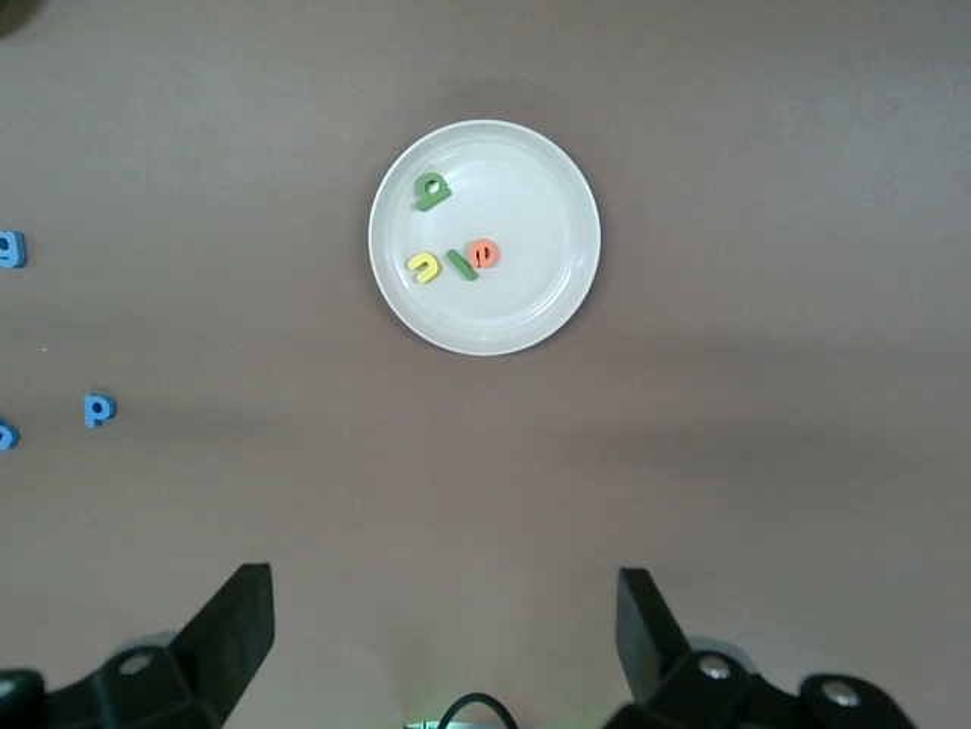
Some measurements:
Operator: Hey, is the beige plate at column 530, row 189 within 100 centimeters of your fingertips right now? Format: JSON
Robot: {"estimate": true}
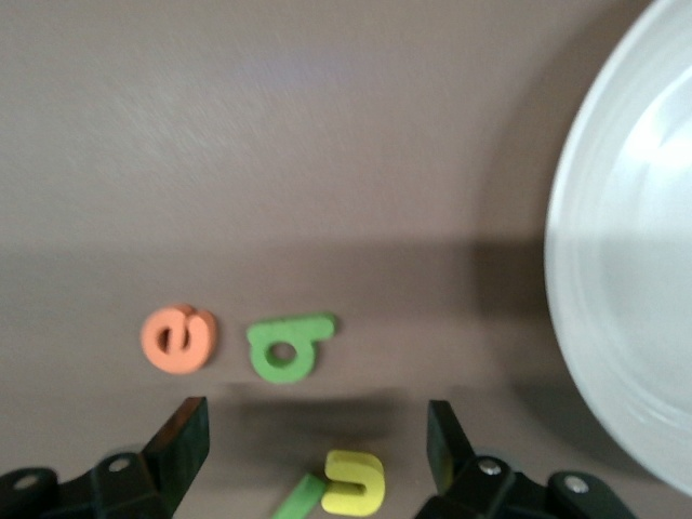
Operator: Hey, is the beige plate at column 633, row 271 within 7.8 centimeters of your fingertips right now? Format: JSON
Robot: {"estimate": false}
